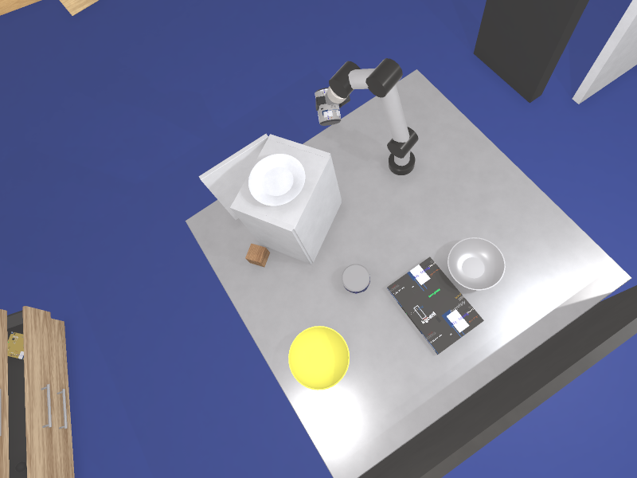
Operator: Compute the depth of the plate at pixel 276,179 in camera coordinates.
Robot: Around 1.1m.
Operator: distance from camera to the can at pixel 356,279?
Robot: Looks like 1.3m.
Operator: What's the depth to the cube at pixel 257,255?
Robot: Its depth is about 1.3m.
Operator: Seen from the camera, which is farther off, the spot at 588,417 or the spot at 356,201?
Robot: Farther: the spot at 588,417
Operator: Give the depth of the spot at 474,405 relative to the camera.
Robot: Roughly 1.1m.
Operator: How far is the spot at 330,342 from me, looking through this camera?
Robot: Looks like 1.2m.
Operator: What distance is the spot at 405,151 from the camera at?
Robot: It's 1.3m away.
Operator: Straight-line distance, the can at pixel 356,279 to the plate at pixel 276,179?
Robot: ~0.4m
